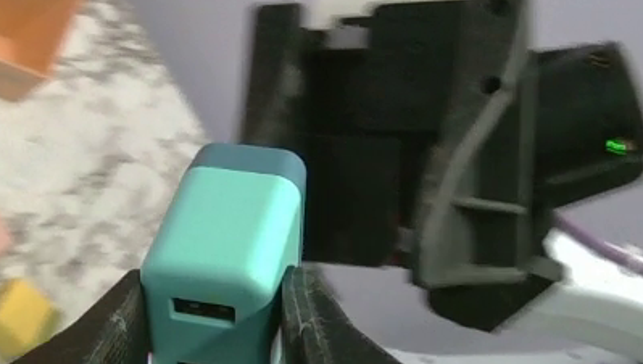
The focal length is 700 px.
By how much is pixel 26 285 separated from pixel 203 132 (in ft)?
1.204

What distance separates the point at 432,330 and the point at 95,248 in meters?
0.467

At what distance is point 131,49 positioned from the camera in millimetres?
722

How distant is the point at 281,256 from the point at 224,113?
2.275ft

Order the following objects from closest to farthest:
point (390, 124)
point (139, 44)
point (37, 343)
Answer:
1. point (390, 124)
2. point (37, 343)
3. point (139, 44)

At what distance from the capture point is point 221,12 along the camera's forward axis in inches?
30.49

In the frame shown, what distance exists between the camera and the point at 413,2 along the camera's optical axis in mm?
269

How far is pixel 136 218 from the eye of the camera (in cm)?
61.3

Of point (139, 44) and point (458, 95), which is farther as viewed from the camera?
point (139, 44)

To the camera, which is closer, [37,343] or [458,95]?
[458,95]

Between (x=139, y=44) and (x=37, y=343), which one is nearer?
(x=37, y=343)

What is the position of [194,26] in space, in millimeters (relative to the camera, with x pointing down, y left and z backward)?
(-177, 146, -787)

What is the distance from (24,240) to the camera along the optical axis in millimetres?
489

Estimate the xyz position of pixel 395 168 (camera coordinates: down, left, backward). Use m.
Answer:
(-0.005, -0.026, -0.261)

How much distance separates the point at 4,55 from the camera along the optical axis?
54.0 cm

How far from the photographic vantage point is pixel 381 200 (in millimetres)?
262

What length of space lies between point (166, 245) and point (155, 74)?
645 mm

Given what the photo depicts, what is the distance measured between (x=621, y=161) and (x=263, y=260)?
0.819ft

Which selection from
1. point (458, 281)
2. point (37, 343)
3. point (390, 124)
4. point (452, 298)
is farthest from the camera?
point (37, 343)

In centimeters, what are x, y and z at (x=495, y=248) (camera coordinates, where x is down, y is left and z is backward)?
(2.3, -5.7, -24.1)

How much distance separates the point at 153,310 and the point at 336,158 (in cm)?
14.7

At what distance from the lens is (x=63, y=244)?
0.523 m

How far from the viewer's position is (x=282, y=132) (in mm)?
248
